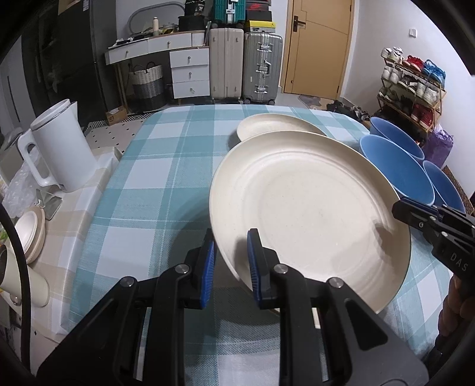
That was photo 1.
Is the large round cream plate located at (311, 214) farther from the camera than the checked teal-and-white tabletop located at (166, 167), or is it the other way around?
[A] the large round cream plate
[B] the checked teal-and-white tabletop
B

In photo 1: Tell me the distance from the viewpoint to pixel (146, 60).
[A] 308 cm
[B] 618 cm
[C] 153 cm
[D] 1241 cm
C

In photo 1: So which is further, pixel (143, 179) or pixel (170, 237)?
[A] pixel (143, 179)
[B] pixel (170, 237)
A

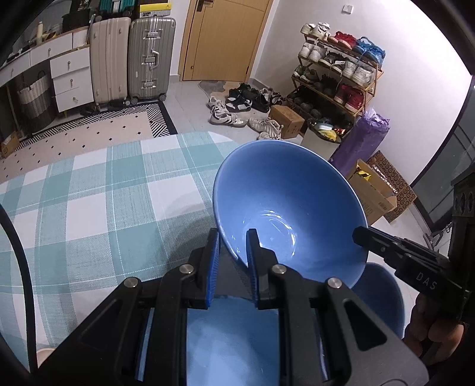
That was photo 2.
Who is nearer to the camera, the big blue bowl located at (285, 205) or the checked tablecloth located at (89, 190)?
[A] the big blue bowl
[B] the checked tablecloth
A

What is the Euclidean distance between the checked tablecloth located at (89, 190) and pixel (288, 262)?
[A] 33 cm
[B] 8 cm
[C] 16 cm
A

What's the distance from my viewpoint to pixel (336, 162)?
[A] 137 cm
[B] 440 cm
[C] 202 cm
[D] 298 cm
A

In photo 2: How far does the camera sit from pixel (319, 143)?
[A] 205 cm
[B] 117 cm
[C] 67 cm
B

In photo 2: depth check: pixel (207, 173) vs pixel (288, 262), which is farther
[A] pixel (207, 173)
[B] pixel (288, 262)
A

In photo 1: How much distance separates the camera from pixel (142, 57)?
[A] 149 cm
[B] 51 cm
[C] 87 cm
A

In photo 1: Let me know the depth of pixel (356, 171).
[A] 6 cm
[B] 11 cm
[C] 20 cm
C

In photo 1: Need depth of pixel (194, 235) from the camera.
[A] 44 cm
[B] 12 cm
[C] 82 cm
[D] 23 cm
D

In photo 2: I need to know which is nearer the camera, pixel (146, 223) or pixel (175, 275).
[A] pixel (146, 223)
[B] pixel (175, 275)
B

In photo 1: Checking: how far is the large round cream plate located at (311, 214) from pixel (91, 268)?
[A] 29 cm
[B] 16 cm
A

